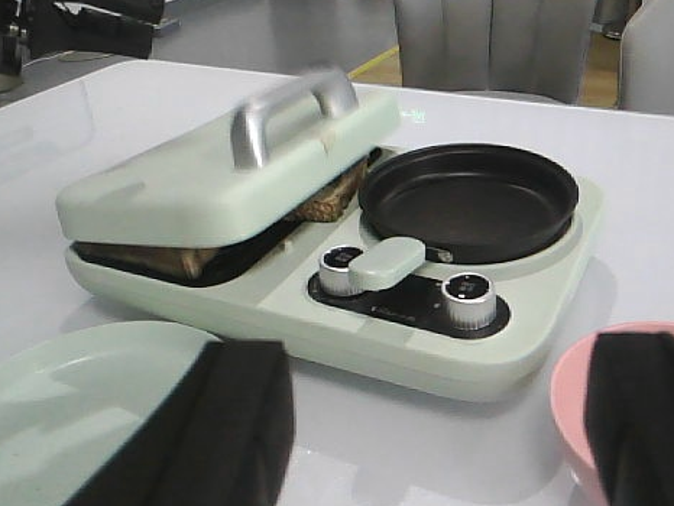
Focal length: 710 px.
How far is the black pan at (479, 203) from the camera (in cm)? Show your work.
Real span ≈ 15.7 cm
Opposite edges: (360, 203), (576, 203)
Apparent span = 576 − 360 = 216 px
Distance = focal length × real span ÷ apparent span = 710 × 15.7 ÷ 216 = 51.6 cm
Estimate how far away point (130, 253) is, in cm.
48.5
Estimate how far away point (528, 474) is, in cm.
39.6
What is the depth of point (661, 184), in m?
0.706
